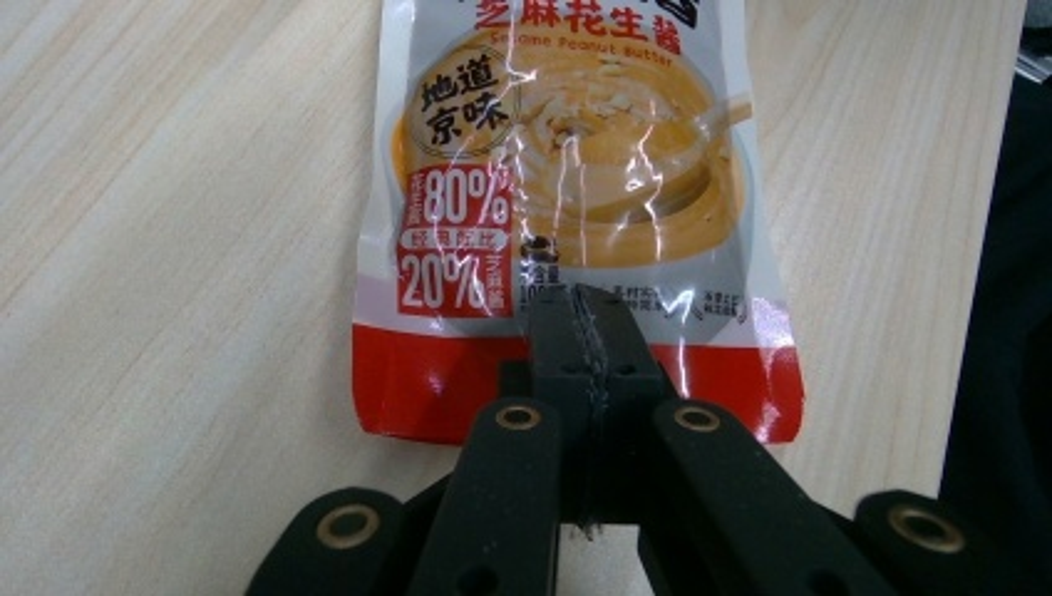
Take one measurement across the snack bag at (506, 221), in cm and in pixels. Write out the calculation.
Physical size ≈ 9.1 cm
Endpoints: (365, 221), (762, 221)
Size in the image = 762 − 365 = 397 px
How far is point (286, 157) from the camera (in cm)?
11.6
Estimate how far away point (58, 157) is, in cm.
10.9
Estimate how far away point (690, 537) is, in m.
0.060
